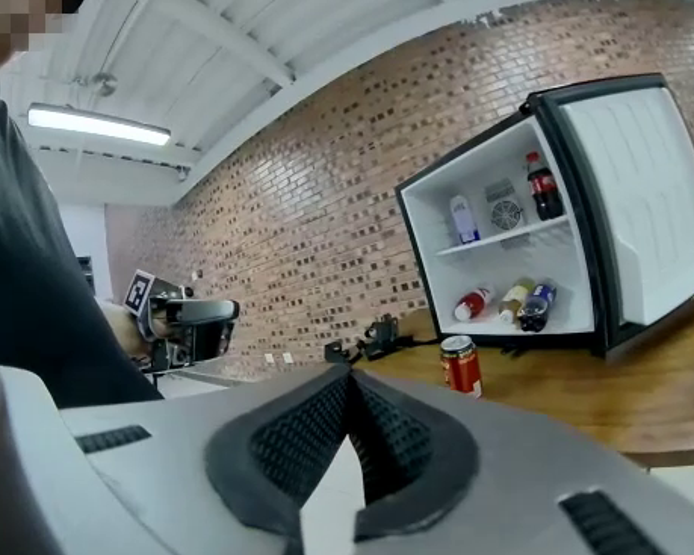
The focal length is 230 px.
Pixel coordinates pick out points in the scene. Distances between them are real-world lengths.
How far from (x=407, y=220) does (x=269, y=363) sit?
2174mm

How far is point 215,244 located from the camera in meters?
2.394

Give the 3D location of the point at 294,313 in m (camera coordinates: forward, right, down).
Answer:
(2.013, -0.471, 0.327)

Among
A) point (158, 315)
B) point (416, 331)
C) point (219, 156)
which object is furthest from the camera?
point (219, 156)

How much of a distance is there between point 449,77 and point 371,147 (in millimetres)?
752

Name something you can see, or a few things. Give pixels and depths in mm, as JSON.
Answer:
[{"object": "red drink can", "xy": [460, 365], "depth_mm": 372}]

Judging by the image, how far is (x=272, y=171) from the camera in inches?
74.22

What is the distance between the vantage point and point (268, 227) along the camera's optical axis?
6.564 ft

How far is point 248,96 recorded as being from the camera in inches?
73.48

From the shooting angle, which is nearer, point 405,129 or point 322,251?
point 405,129

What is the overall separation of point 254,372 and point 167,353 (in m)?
2.468

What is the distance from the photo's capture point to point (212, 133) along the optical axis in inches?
88.15

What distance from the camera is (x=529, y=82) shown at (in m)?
0.904

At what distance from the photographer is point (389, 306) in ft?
5.217

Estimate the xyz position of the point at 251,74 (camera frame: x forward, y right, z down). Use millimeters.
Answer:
(1605, -936, -1911)

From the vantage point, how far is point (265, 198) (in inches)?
77.41

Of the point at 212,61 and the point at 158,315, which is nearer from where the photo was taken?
the point at 158,315

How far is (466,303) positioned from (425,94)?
1.463m
